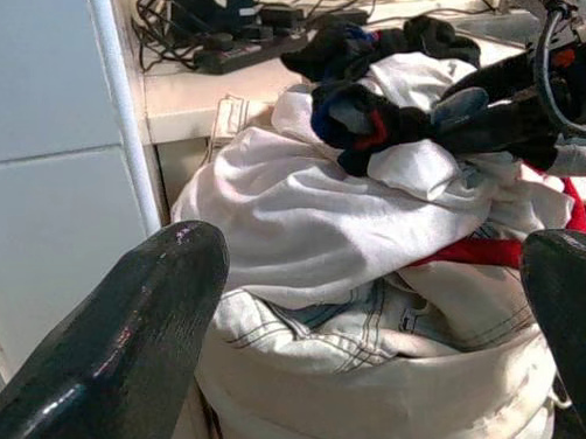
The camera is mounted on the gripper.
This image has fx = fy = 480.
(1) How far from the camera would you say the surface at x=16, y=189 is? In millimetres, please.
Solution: 316
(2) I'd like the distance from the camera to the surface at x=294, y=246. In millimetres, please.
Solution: 298
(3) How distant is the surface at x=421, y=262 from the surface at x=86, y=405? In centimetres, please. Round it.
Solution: 27
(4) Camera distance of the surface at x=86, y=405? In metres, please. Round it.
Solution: 0.06
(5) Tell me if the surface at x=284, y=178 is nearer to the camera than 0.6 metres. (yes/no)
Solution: Yes.
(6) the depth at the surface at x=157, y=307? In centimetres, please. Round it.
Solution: 7
